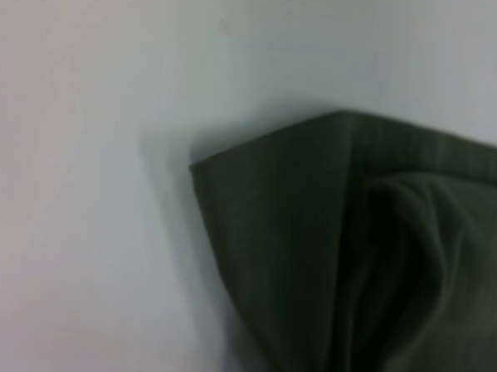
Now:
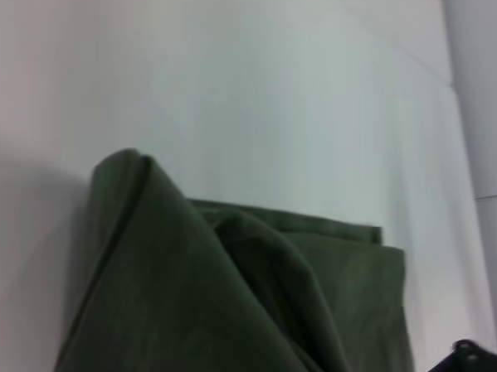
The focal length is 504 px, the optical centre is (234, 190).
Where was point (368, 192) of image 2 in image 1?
out of view
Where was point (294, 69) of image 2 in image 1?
out of view
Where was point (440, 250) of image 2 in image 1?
out of view
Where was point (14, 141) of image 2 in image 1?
[275, 5]
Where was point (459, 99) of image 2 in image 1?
out of view
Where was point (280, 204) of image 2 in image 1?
out of view
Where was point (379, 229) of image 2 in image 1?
out of view
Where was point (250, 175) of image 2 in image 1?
out of view
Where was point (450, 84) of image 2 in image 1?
out of view
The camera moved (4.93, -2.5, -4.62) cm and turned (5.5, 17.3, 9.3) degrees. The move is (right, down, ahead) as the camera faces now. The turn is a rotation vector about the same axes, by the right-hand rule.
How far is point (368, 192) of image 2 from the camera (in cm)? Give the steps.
Match in image 1: out of view, so can't triangulate
Estimated depth ≈ 52.8 cm
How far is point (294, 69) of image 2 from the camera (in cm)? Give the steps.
Match in image 1: out of view, so can't triangulate
Estimated depth ≈ 45.0 cm
